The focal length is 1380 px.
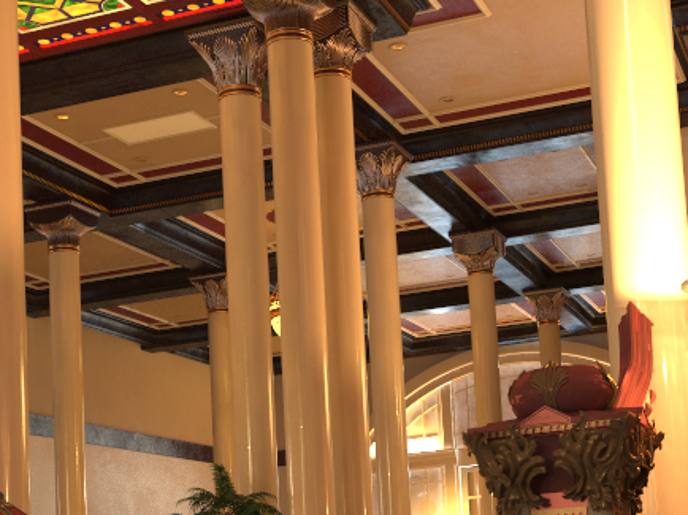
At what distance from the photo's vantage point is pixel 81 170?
53.5ft

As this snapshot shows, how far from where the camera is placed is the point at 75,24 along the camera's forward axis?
12.5m

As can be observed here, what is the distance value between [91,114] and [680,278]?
10150 millimetres

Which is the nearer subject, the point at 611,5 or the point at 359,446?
the point at 611,5

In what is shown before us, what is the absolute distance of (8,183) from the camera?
6868 mm

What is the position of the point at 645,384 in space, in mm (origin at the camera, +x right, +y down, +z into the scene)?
(1142, 474, 5123)

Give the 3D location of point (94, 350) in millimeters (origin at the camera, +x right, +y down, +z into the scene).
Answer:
(-4269, 1635, 23959)

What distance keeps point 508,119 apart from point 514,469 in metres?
12.0

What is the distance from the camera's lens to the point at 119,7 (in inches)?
483

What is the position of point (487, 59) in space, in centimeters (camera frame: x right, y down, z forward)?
(139, -190, 1388)

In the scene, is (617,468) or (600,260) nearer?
(617,468)

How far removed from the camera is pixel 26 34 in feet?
41.6

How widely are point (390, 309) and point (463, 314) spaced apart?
433 inches

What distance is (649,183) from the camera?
5.57 metres

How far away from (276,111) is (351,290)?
1.55 metres

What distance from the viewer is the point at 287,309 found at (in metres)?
10.4

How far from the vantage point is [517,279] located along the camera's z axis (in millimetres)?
21777

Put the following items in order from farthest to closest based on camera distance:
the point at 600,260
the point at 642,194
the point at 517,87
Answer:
the point at 600,260 → the point at 517,87 → the point at 642,194

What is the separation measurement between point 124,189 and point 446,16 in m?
5.65

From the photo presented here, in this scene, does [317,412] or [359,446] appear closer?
[317,412]

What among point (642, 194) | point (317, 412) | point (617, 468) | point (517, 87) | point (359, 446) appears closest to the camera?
point (617, 468)

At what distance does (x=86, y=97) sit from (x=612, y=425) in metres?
10.5

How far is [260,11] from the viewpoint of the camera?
11091 mm
